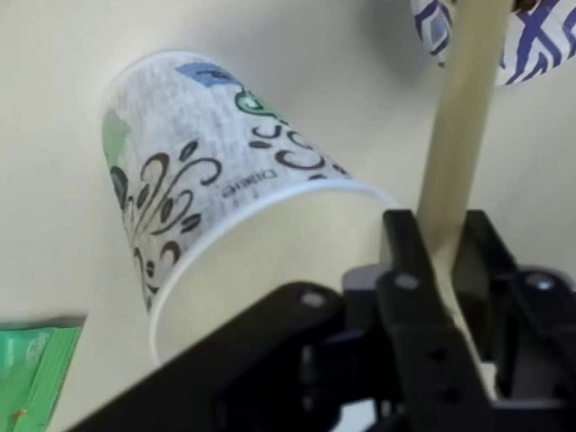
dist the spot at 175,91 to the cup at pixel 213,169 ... 2.1 inches.
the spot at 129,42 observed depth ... 9.9 inches.
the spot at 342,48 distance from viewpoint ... 11.8 inches.
